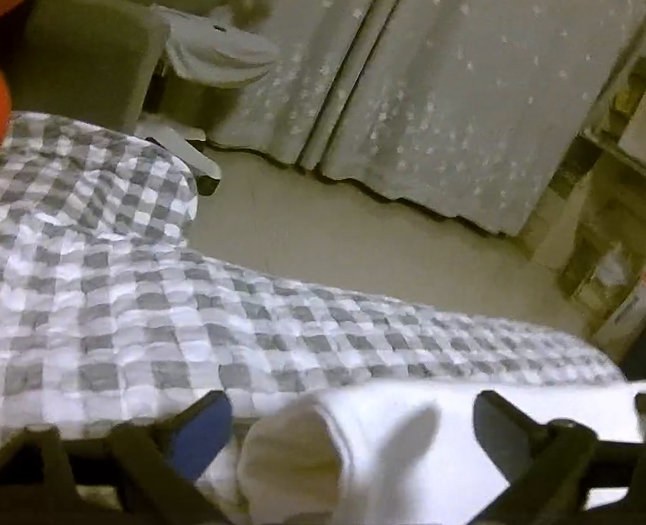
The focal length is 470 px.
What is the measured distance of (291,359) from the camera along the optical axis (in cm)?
26.0

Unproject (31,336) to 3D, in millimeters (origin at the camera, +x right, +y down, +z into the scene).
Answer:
(-140, 33, 192)

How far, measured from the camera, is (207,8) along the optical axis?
136.4 centimetres

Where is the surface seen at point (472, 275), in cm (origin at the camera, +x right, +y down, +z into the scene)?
(56.6, 4.6, 172.9)

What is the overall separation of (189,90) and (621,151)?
197.2 centimetres

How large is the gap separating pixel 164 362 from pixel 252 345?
0.06 m

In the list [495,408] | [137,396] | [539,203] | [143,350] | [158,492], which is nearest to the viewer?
[158,492]

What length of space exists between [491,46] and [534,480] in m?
1.98

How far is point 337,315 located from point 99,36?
1.115ft

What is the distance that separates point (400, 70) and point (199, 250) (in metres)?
1.10

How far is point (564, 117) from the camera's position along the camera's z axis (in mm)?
1952

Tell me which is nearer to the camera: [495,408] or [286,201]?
[495,408]

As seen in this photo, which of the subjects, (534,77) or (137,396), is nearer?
(137,396)

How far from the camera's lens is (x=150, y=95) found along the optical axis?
1297 millimetres

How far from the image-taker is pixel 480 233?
7.361 feet

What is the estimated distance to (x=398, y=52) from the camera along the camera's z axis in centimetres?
164.4

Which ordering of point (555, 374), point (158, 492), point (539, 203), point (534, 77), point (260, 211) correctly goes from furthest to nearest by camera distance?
point (539, 203) → point (534, 77) → point (260, 211) → point (555, 374) → point (158, 492)

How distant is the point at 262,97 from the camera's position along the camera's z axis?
166.7 centimetres

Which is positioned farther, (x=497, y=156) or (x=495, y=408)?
(x=497, y=156)

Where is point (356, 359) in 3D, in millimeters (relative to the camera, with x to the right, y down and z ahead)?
(20, 60, 289)

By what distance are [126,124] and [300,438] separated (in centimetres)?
39.8

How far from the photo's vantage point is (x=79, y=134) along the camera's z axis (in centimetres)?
39.4

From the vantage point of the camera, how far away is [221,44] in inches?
41.75
